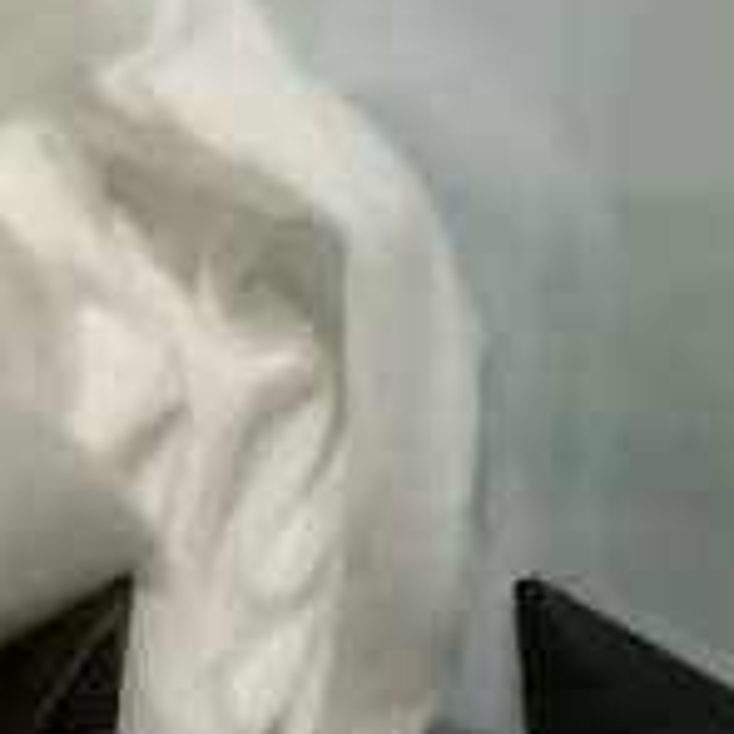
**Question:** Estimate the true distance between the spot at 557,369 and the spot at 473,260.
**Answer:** 0.017 m.

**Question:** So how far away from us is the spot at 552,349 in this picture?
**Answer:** 0.143 m.

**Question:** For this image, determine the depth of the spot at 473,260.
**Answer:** 0.144 m.

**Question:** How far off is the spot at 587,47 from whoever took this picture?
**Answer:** 0.134 m.

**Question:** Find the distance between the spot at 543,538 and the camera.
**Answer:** 0.152 m.

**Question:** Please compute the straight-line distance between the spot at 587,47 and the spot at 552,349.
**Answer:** 0.036 m.

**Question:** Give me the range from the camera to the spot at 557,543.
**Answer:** 0.151 m.

